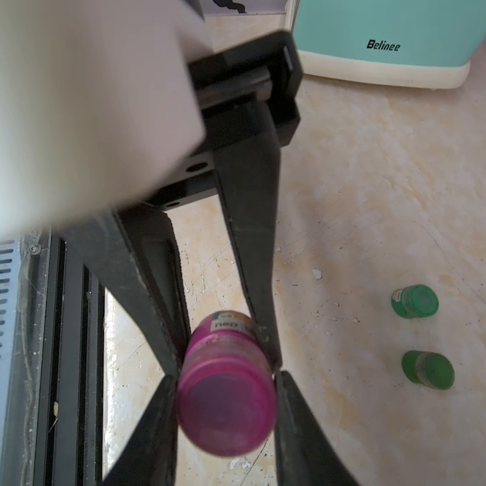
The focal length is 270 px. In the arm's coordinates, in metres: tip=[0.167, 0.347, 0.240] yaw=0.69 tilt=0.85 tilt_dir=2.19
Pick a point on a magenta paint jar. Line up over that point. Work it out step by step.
Magenta paint jar: at (227, 406)
Where the gripper would land: (223, 389)
Gap right in the image ≈ 0.001 m
Gap up in the image ≈ -0.003 m
Image right, in the arm's axes = (cos(yaw), sin(yaw)) = (cos(0.69), sin(0.69)) = (0.771, 0.637)
Image up, in the arm's axes = (-sin(yaw), cos(yaw)) = (-0.637, 0.771)
Move = gap right × image right + gap up × image up = 0.001 × (0.771, 0.637) + (-0.003) × (-0.637, 0.771) = (0.003, -0.002) m
Target = tip + move = (0.167, 0.347) + (0.003, -0.002) = (0.170, 0.345) m
Length of the move = √(0.003² + (-0.002)²) = 0.004 m
Lined up to begin with (within 0.02 m)? 0.004 < 0.02, so yes
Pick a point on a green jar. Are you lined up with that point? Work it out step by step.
Green jar: at (414, 301)
Where the gripper would land: (223, 389)
Gap right in the image ≈ 0.226 m
Gap up in the image ≈ 0.062 m
Image right, in the arm's axes = (cos(yaw), sin(yaw)) = (cos(0.69), sin(0.69)) = (0.771, 0.637)
Image up, in the arm's axes = (-sin(yaw), cos(yaw)) = (-0.637, 0.771)
Move = gap right × image right + gap up × image up = 0.226 × (0.771, 0.637) + 0.062 × (-0.637, 0.771) = (0.135, 0.192) m
Target = tip + move = (0.167, 0.347) + (0.135, 0.192) = (0.302, 0.539) m
Length of the move = √(0.135² + 0.192²) = 0.235 m
Lined up (within 0.02 m)? 0.235 ≥ 0.02, so no
